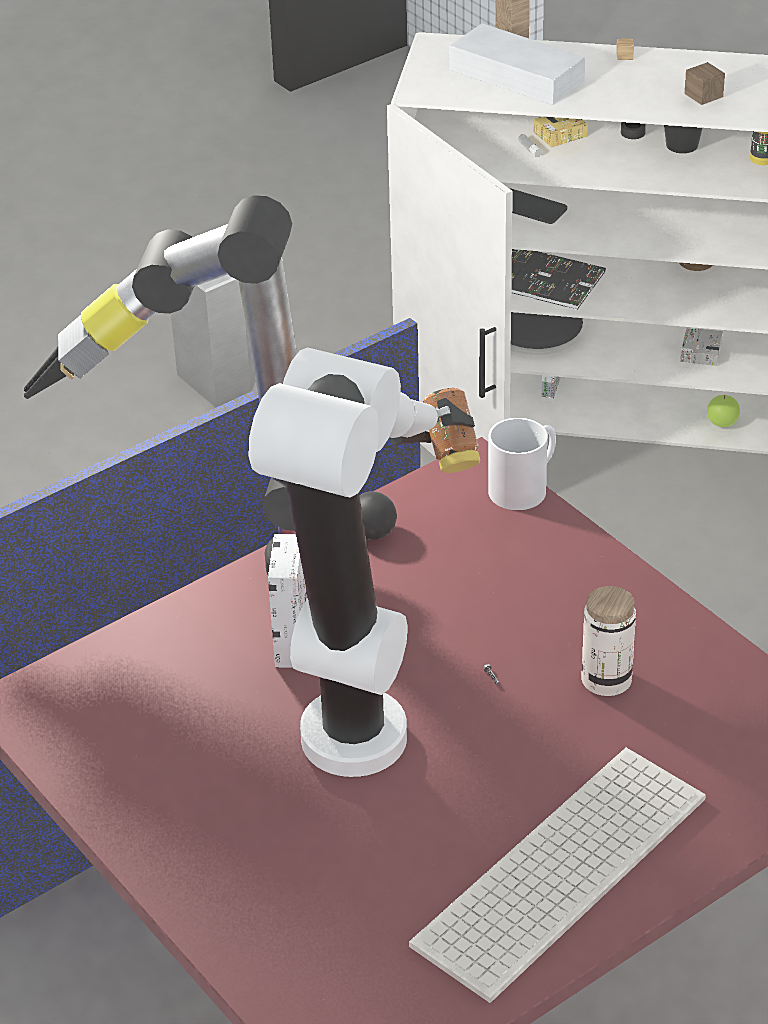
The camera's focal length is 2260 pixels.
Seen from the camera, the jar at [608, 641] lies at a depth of 3.02 m.
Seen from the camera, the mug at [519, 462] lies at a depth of 3.34 m.
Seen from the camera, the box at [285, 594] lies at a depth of 3.07 m.
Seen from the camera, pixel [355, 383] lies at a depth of 2.77 m.
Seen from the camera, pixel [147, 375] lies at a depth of 4.82 m.
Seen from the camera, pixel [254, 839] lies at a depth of 2.91 m.
